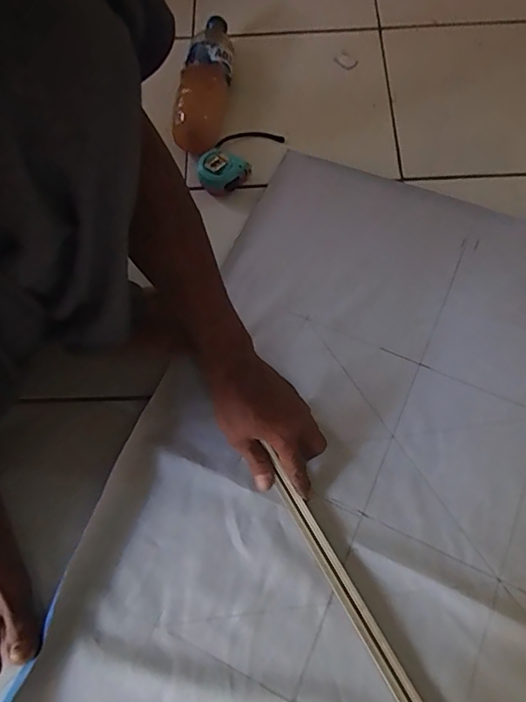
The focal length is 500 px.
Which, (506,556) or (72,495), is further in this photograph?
(72,495)

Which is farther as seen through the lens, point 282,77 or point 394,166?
point 282,77

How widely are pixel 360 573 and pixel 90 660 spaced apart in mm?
272

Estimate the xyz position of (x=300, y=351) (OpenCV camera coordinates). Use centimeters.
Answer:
(4.4, 0.1, 60.1)

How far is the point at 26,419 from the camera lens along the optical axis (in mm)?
570

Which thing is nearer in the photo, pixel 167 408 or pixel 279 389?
pixel 279 389

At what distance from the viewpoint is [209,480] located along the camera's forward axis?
21.39 inches

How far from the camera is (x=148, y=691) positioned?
0.474 metres

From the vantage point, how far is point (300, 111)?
736 mm

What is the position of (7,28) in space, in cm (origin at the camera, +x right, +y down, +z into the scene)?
(-9.5, -12.0, 18.8)

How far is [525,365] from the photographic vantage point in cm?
57.9

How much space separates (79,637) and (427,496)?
1.222 feet

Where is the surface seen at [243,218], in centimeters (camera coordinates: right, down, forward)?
(-2.6, -17.8, 67.7)

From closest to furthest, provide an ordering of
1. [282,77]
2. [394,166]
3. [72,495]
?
[72,495] → [394,166] → [282,77]

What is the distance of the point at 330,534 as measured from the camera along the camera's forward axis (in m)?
0.518

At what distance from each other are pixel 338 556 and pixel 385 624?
0.073m

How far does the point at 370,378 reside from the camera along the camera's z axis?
58.3 centimetres

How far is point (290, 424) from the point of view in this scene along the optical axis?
0.496m

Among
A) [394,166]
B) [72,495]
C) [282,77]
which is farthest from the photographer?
[282,77]

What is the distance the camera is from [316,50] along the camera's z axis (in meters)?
0.784

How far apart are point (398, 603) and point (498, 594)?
0.098 meters

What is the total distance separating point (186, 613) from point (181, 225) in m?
0.373

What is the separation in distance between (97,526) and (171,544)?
3.09 inches
